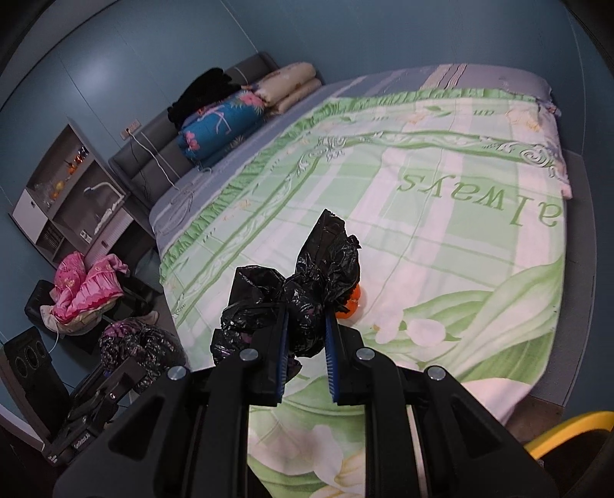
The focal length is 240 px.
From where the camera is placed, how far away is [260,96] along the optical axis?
4.676ft

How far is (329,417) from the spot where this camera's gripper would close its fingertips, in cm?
20.4

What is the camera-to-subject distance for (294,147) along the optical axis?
0.874 meters

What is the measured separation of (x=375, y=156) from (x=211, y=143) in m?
1.191

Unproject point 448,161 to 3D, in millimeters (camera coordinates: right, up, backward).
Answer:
(296, 181, -403)

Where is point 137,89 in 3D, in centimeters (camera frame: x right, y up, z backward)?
(-148.8, 140.2, -130.3)

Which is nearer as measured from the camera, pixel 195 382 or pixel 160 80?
pixel 195 382

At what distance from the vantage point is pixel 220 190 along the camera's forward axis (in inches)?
40.02

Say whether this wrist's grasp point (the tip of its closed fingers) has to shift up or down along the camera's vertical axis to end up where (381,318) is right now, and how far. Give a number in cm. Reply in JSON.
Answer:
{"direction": "down", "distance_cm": 5.8}

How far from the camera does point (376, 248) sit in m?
0.383

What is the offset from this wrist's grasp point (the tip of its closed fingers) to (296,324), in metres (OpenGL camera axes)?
(-0.006, -0.003, 0.012)

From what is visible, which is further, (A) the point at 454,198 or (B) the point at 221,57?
(B) the point at 221,57

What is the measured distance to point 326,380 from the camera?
274 millimetres

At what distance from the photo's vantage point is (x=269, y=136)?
125.1cm

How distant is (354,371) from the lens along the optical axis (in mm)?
75

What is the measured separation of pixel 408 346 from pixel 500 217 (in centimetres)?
25.2

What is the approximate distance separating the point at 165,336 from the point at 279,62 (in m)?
2.545

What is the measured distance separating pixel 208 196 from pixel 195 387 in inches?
44.19

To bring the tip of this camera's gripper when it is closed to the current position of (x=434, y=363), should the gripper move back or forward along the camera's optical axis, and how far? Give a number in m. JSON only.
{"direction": "forward", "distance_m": 0.093}

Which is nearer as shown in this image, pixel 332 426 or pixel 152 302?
pixel 332 426

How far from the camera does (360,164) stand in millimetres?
559

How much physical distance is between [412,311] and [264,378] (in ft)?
0.866

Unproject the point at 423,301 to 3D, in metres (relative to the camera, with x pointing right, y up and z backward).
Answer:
(0.156, -0.071, -0.282)

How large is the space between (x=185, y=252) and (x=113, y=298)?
0.693 meters

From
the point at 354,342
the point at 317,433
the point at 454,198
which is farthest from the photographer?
the point at 454,198

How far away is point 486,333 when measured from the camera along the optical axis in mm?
207

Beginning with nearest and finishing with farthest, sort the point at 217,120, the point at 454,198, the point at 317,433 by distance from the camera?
the point at 317,433
the point at 454,198
the point at 217,120
